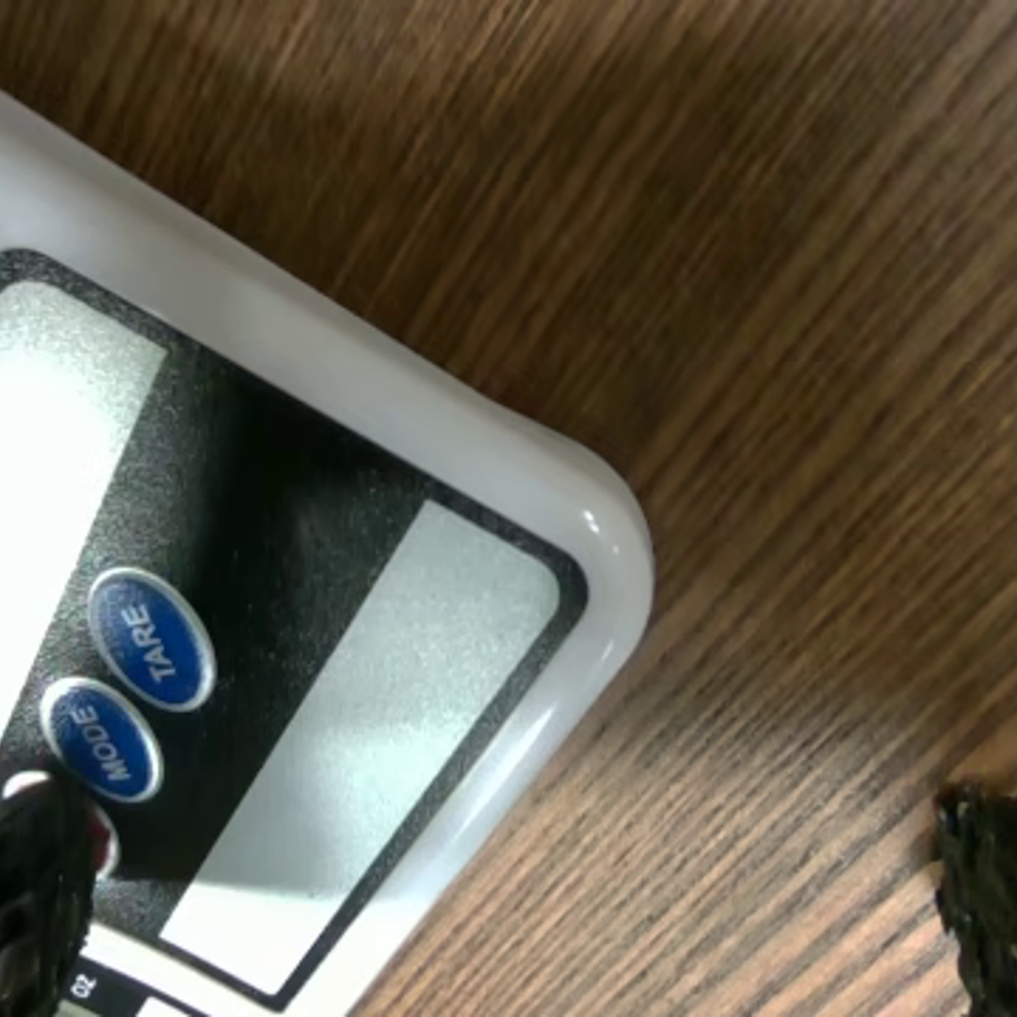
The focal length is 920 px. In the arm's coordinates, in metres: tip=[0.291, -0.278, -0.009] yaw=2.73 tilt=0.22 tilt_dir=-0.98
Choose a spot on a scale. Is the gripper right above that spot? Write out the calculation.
Scale: pixel (86, 524)
Spot straight below the gripper: (540, 787)
Gap right in the picture ≈ -0.037 m
Gap up in the picture ≈ 0.035 m
Picture right, in the arm's axes = (cos(yaw), sin(yaw)) = (cos(2.73), sin(2.73)) = (-0.916, 0.400)
Picture up, in the arm's axes = (-sin(yaw), cos(yaw)) = (-0.400, -0.916)
Move = gap right × picture right + gap up × picture up = -0.037 × (-0.916, 0.400) + 0.035 × (-0.400, -0.916) = (0.020, -0.047) m
New position = tip + move = (0.291, -0.278) + (0.020, -0.047) = (0.311, -0.325) m
Length of the move = √(0.020² + (-0.047)²) = 0.051 m
Lined up (within 0.02 m)? 0.051 ≥ 0.02, so no
